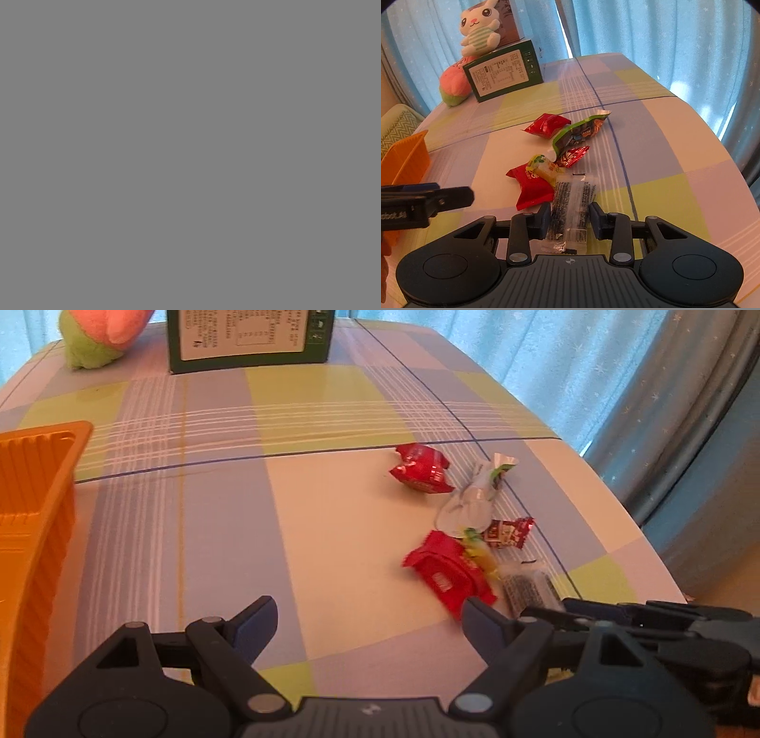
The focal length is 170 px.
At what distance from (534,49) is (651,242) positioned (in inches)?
18.09

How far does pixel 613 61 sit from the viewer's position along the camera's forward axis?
0.481 m

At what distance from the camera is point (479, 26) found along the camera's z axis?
0.321 metres

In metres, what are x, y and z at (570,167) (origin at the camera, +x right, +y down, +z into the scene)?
(0.000, 0.004, 0.230)

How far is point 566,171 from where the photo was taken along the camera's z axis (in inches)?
8.91

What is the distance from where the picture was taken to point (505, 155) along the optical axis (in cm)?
27.2

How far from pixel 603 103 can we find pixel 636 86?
0.347 feet

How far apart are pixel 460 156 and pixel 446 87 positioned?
342 mm

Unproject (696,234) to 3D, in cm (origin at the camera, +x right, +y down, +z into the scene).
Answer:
(13.0, 7.2, 13.9)

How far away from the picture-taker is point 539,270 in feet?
0.165

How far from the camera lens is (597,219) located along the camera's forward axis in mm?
104

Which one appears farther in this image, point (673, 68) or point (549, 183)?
point (673, 68)

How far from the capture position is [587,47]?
62.1 cm

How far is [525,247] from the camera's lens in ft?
0.211

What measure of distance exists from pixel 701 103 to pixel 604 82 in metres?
0.607

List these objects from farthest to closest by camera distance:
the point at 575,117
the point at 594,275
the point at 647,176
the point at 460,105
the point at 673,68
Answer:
the point at 673,68
the point at 460,105
the point at 575,117
the point at 647,176
the point at 594,275

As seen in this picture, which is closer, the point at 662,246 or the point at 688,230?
the point at 662,246

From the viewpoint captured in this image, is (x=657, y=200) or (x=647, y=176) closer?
(x=657, y=200)

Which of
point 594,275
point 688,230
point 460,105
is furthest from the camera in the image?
point 460,105

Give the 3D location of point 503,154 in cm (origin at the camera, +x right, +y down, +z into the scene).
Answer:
(-10.8, -1.7, 27.5)

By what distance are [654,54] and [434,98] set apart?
143.8 cm

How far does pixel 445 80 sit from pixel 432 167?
343 mm

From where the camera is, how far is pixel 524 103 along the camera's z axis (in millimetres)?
373
